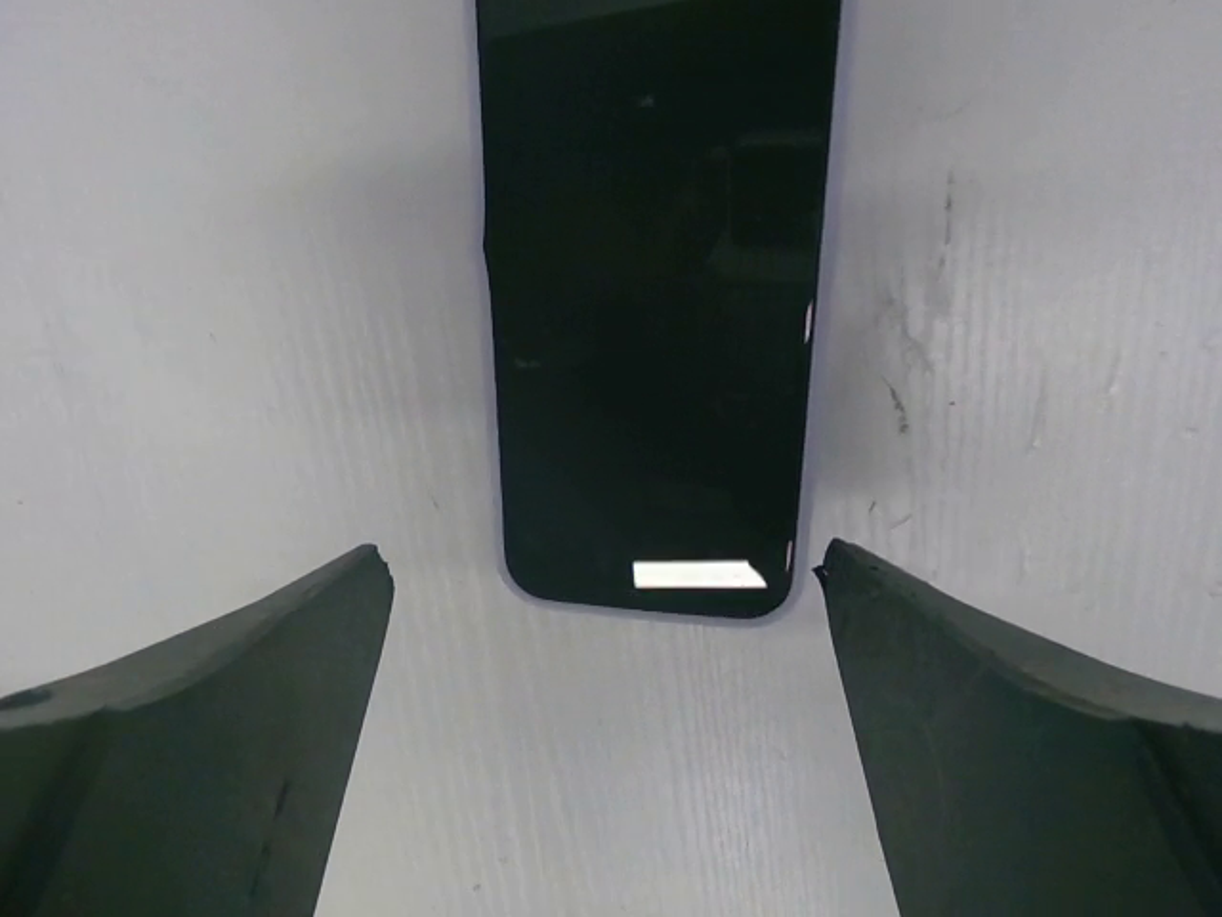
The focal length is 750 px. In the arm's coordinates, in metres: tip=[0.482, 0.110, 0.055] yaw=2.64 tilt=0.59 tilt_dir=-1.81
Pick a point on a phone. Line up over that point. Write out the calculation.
Phone: at (655, 134)
Spot straight below the gripper: (630, 501)
Offset right in the image ≈ 0.005 m
Offset up in the image ≈ 0.081 m
Image right, in the arm's axes = (cos(yaw), sin(yaw)) = (cos(2.64), sin(2.64)) = (-0.877, 0.481)
Image up, in the arm's axes = (-sin(yaw), cos(yaw)) = (-0.481, -0.877)
Move = offset right × image right + offset up × image up = 0.005 × (-0.877, 0.481) + 0.081 × (-0.481, -0.877) = (-0.043, -0.069) m
New position = tip + move = (0.482, 0.110) + (-0.043, -0.069) = (0.439, 0.041) m
Length of the move = √((-0.043)² + (-0.069)²) = 0.081 m
Already lined up (within 0.02 m)? 0.081 ≥ 0.02, so no
